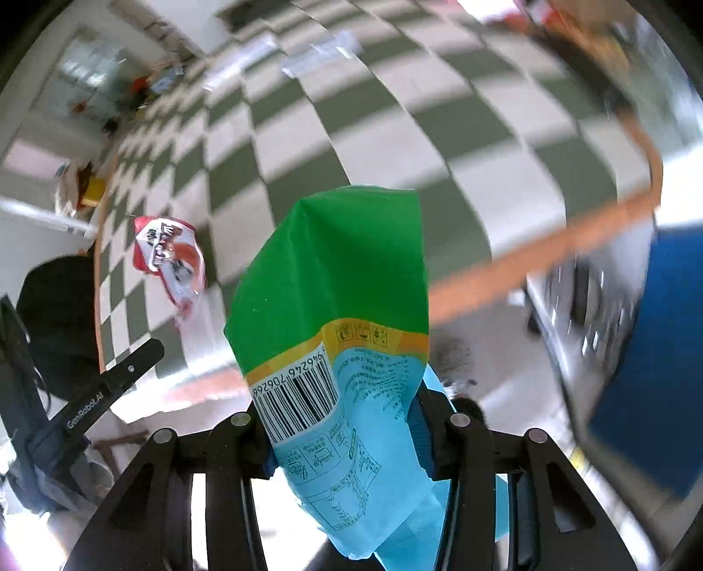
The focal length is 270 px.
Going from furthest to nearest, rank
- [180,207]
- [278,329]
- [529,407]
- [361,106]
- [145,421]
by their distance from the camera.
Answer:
[145,421] → [529,407] → [180,207] → [361,106] → [278,329]

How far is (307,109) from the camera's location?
0.736 feet

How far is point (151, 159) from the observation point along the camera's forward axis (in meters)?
0.336

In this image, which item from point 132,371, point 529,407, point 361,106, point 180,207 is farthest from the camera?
point 529,407

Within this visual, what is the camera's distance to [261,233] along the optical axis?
218mm

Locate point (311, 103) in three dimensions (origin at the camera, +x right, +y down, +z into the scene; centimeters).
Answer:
(-4.0, -20.2, 22.4)

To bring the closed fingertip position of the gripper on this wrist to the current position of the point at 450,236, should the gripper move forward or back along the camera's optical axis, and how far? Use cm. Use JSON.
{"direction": "forward", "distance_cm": 4.3}

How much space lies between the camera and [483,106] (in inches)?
6.63

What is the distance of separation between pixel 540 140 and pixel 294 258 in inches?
8.72

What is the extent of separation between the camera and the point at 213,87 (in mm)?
308

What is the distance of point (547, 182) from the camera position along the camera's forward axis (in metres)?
0.149

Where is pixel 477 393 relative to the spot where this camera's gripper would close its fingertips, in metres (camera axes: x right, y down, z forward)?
(0.421, 0.278, 0.654)

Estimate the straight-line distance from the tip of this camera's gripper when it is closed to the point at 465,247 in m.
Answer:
0.113

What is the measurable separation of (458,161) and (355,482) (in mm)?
207

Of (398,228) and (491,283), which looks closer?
(398,228)

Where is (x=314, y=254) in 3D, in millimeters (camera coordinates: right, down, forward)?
(-10, -12, 76)

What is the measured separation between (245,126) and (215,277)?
7.22 inches

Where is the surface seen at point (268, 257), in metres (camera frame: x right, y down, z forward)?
(-0.023, -0.012, 0.073)

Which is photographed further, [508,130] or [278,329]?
[508,130]

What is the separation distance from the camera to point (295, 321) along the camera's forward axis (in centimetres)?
7.1

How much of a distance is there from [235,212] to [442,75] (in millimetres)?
245

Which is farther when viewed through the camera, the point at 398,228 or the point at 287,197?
the point at 287,197

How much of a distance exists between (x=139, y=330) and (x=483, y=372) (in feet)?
2.960

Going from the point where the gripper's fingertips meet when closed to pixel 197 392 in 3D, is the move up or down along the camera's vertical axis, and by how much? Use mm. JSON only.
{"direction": "down", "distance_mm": 71}

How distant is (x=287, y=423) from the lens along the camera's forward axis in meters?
0.069

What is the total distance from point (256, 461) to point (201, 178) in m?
0.313

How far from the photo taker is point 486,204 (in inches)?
6.45
